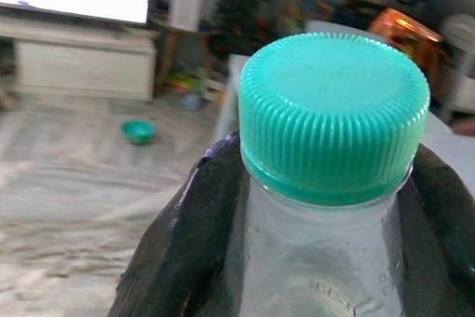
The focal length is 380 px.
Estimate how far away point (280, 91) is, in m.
0.06
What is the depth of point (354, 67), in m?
0.07
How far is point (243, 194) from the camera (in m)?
0.07
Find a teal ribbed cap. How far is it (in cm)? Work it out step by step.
Location: (333, 104)
Opposite edges: (239, 112), (423, 127)
Apparent size = sqrt((423 - 239)^2 + (127 - 112)^2) = 185 px
Actual size ≈ 3.2 cm
Depth = focal length * actual size / apparent size = 380 * 3.2 / 185 = 6.6 cm
